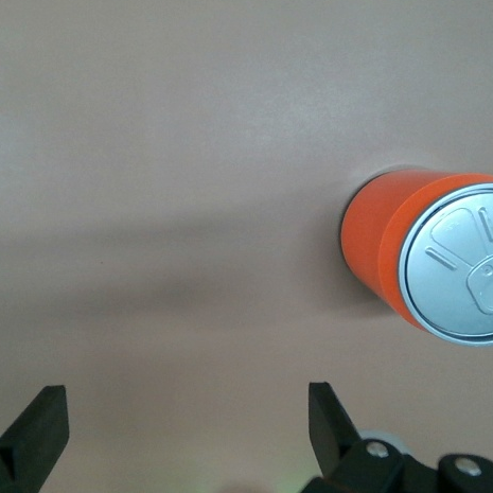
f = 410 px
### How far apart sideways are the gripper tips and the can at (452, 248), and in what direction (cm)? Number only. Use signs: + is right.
24.4

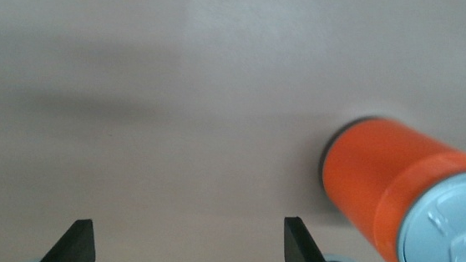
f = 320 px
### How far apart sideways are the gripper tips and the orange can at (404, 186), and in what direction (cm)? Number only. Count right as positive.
24.4

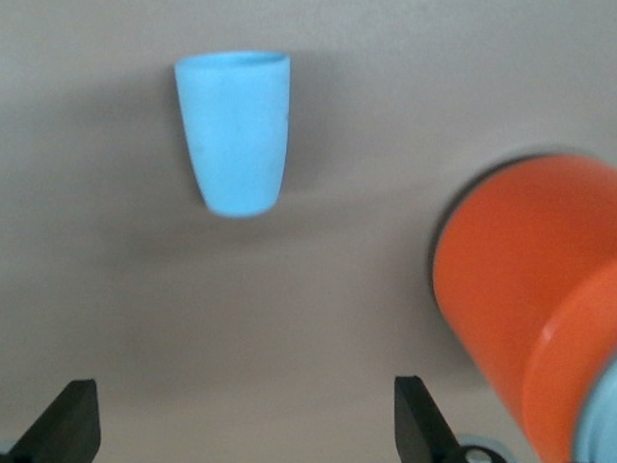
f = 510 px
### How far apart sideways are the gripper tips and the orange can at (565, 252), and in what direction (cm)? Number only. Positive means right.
16.9

